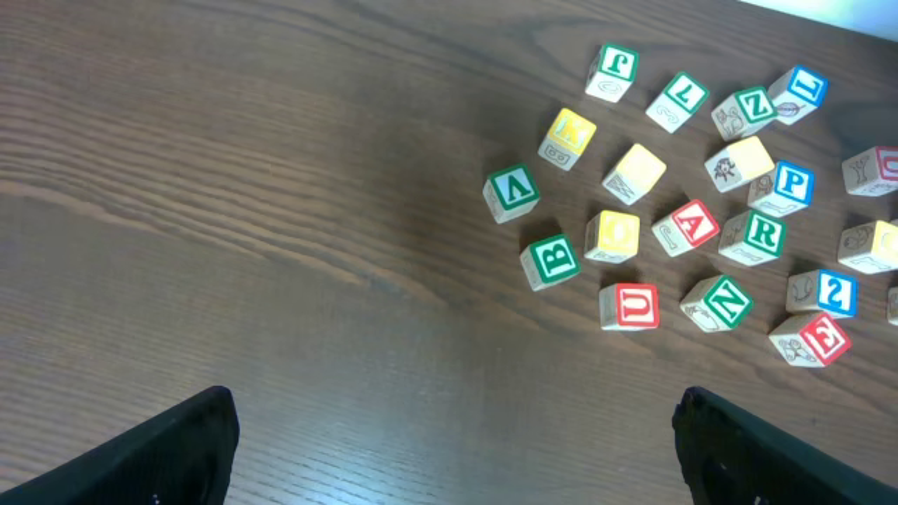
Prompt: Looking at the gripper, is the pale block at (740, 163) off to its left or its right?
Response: right

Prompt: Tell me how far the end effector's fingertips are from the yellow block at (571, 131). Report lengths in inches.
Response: about 11.7 in

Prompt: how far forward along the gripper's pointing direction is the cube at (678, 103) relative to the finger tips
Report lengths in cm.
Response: about 30.8 cm

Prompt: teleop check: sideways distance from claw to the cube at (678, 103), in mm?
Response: right: 180 mm

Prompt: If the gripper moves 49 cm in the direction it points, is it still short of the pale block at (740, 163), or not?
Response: nope

